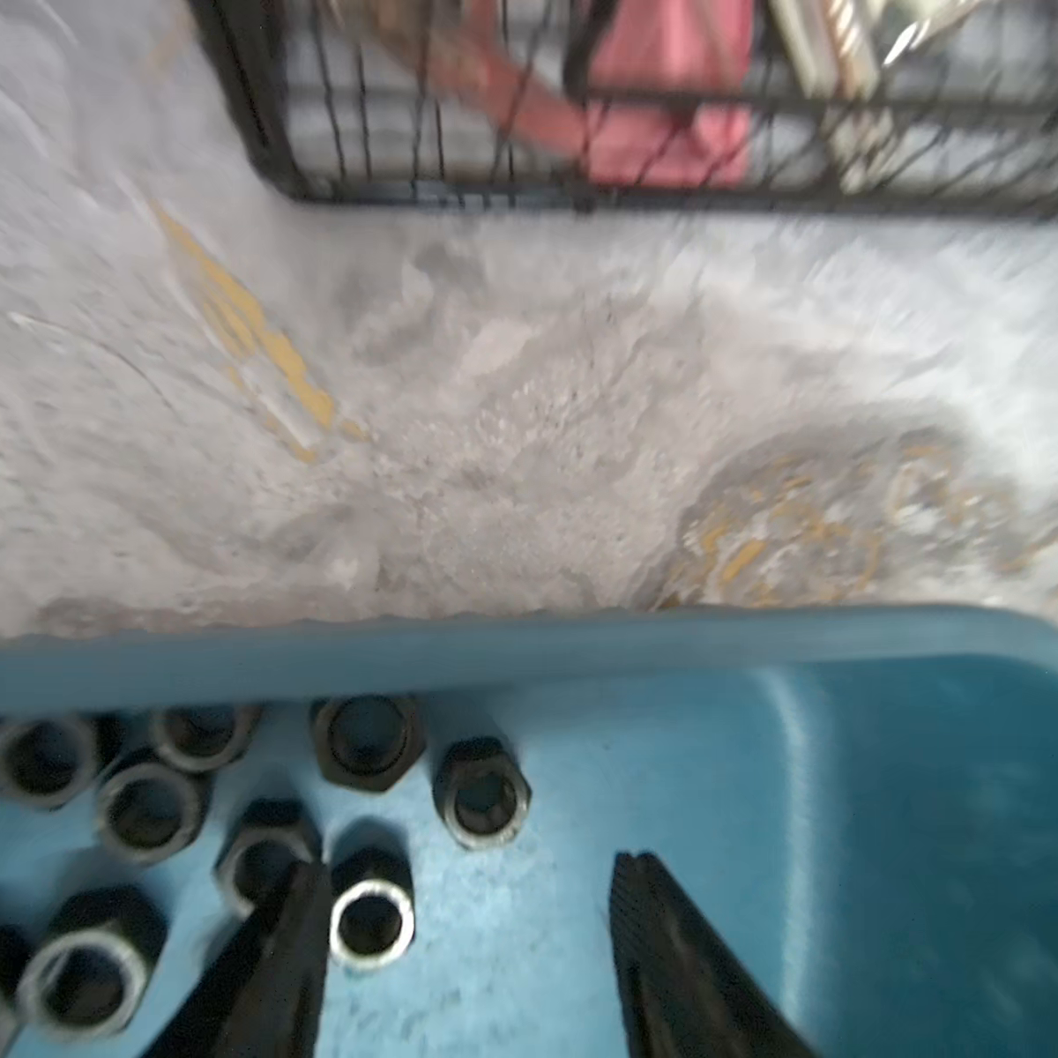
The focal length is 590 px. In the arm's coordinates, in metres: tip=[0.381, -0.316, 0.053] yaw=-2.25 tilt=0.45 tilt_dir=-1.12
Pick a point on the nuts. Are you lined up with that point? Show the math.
Nuts: pixel (367, 920)
Going straight down, the gripper lands at: (449, 809)
Error right in the image ≈ -0.016 m
Error up in the image ≈ -0.022 m
Image right, in the arm's axes = (cos(yaw), sin(yaw)) = (cos(-2.25), sin(-2.25)) = (-0.628, -0.778)
Image up, in the arm's axes = (-sin(yaw), cos(yaw)) = (0.778, -0.628)
Move = error right × image right + error up × image up = -0.016 × (-0.628, -0.778) + (-0.022) × (0.778, -0.628) = (-0.007, 0.026) m
New position = tip + move = (0.381, -0.316) + (-0.007, 0.026) = (0.374, -0.290) m
Distance to move = √((-0.007)² + 0.026²) = 0.027 m
Lined up (within 0.02 m)? 0.027 ≥ 0.02, so no
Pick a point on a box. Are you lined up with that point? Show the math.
Box: pixel (923, 824)
Going straight down, the gripper lands at: (449, 809)
Error right in the image ≈ 0.085 m
Error up in the image ≈ 0.000 m
Image right, in the arm's axes = (cos(yaw), sin(yaw)) = (cos(-2.25), sin(-2.25)) = (-0.628, -0.778)
Image up, in the arm's axes = (-sin(yaw), cos(yaw)) = (0.778, -0.628)
Move = error right × image right + error up × image up = 0.085 × (-0.628, -0.778) + 0.000 × (0.778, -0.628) = (-0.053, -0.066) m
New position = tip + move = (0.381, -0.316) + (-0.053, -0.066) = (0.328, -0.382) m
Distance to move = √((-0.053)² + (-0.066)²) = 0.085 m
Lined up (within 0.02 m)? 0.085 ≥ 0.02, so no
